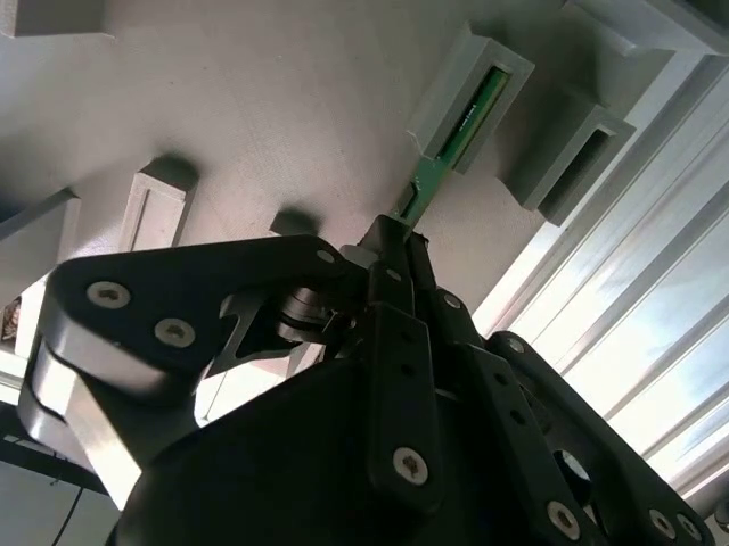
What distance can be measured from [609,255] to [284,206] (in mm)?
130

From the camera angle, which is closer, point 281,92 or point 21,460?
point 281,92

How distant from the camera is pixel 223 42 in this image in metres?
0.138

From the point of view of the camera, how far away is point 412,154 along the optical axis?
155mm

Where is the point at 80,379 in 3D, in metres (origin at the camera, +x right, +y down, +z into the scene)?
(-0.044, 0.017, 0.070)

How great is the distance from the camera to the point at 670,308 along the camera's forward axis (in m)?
0.192

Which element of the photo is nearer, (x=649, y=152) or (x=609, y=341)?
(x=649, y=152)

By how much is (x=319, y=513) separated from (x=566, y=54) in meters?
0.144

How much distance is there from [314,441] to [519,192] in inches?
4.19

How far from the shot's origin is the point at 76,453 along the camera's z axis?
0.081 meters

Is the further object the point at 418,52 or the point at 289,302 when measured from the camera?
the point at 418,52

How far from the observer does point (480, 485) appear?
0.077 meters

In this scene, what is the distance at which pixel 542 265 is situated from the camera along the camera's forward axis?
0.601 ft

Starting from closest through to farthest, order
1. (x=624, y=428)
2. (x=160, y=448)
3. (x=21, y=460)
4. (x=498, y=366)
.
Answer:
(x=160, y=448), (x=498, y=366), (x=624, y=428), (x=21, y=460)

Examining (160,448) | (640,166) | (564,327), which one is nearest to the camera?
(160,448)

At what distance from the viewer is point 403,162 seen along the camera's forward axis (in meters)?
0.156

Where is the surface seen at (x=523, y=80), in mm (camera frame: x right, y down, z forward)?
(43, -51, 120)

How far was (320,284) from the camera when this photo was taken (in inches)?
4.38

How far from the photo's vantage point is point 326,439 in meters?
0.072

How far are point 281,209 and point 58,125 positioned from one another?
3.15 inches

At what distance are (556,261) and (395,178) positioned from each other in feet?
0.249

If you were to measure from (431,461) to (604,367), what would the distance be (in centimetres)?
17.6

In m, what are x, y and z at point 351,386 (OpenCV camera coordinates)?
(-0.002, 0.022, 0.085)
